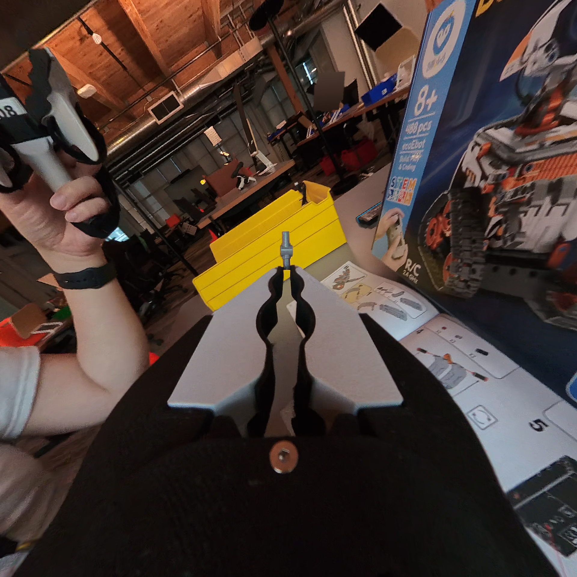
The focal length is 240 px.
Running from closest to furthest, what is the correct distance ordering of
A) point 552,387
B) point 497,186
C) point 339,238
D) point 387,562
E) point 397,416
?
point 387,562 → point 397,416 → point 552,387 → point 497,186 → point 339,238

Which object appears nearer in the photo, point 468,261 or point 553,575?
point 553,575

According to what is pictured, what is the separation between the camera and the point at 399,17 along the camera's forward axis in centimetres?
464.3

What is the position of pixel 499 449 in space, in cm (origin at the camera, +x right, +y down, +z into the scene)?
(12.1, 9.3, 13.9)

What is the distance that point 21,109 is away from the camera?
24.4 cm

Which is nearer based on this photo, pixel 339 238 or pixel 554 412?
pixel 554 412

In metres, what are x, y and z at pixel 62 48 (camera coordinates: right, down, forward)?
(-3.146, -3.351, 3.376)

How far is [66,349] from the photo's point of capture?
7.704ft

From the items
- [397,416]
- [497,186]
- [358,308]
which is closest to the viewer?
[397,416]

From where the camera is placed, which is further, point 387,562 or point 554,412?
point 554,412

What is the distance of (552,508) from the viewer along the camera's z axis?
11.6cm

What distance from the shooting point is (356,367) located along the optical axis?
0.074 meters

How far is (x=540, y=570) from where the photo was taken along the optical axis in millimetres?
40

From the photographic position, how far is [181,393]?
6.7 centimetres

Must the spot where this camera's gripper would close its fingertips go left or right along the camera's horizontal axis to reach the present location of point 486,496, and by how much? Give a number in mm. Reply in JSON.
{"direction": "right", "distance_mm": 41}

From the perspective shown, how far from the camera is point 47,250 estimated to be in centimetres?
28.2

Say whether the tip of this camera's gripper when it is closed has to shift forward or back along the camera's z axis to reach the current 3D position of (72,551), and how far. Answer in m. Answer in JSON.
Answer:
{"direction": "back", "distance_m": 0.114}

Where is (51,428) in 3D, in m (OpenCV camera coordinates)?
(-0.307, 0.181, 0.313)

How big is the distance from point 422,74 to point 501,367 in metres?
0.257

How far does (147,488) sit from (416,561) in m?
0.048

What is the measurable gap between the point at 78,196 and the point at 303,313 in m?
0.272

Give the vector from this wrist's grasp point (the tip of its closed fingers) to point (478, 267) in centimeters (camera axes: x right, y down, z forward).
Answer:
(12.9, -0.1, 0.9)

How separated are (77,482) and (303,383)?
55mm

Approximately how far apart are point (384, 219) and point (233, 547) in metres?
0.296

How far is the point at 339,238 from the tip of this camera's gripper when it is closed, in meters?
0.311

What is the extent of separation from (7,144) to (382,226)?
36.8 centimetres

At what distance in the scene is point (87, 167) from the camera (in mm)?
252
